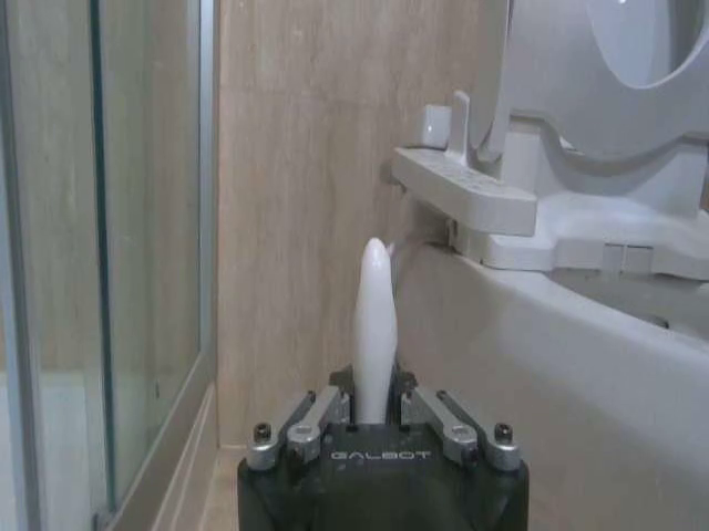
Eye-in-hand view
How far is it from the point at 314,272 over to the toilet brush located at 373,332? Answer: 635 millimetres
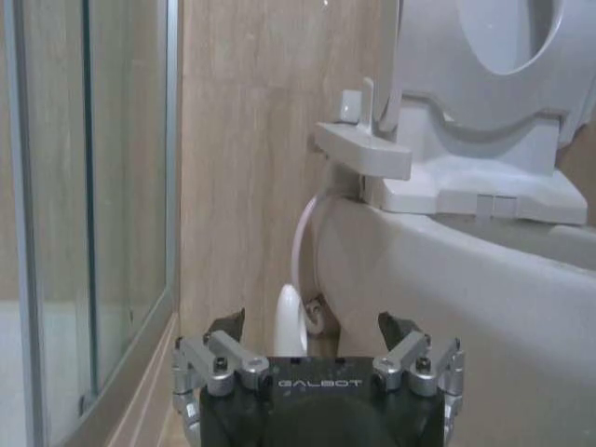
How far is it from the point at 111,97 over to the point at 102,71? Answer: 35 millimetres
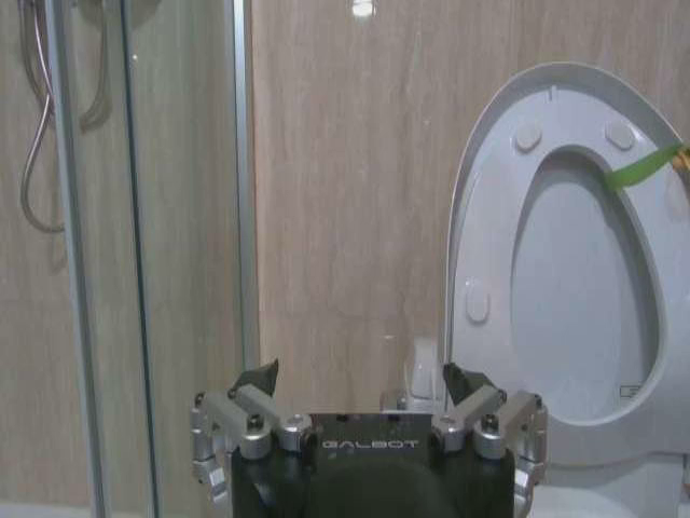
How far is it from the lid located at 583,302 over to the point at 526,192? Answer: 169 millimetres
